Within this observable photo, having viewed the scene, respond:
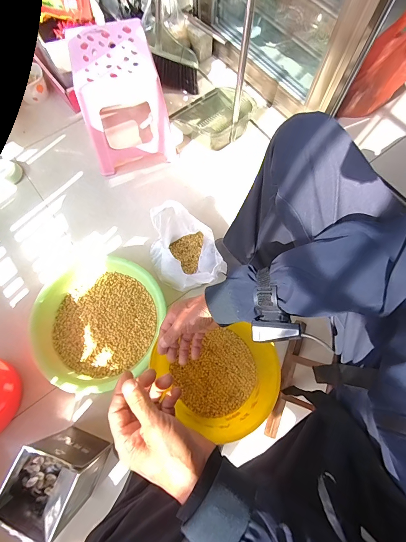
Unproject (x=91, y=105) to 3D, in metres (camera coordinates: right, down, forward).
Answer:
(-0.298, -0.441, 0.756)

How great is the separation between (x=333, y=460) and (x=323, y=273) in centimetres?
23.7

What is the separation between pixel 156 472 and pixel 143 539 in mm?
64

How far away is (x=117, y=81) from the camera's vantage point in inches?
29.67

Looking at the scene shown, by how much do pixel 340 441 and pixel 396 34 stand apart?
1.169 meters

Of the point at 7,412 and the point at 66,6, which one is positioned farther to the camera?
the point at 66,6

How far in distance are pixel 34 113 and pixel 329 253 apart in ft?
3.856

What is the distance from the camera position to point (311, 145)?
1.311 feet

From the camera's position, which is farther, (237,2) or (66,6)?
(237,2)

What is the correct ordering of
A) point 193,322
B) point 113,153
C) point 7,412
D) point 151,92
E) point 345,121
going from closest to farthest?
point 193,322 → point 7,412 → point 151,92 → point 113,153 → point 345,121

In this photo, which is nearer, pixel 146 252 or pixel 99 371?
pixel 99 371

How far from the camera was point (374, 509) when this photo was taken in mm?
315

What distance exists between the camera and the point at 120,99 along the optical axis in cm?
76.8

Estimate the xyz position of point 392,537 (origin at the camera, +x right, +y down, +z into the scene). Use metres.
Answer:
(0.199, 0.279, 0.296)

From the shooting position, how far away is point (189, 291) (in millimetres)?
826

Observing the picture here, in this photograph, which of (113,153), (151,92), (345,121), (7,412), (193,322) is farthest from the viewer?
(345,121)

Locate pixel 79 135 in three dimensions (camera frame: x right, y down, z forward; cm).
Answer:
(-45.7, -50.0, 104.2)

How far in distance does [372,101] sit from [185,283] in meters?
0.927

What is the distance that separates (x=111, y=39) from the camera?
2.607 feet

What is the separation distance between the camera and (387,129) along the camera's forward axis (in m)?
1.067

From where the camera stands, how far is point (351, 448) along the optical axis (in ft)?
1.164

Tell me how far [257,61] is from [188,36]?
29.1cm

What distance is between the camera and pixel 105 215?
3.042ft
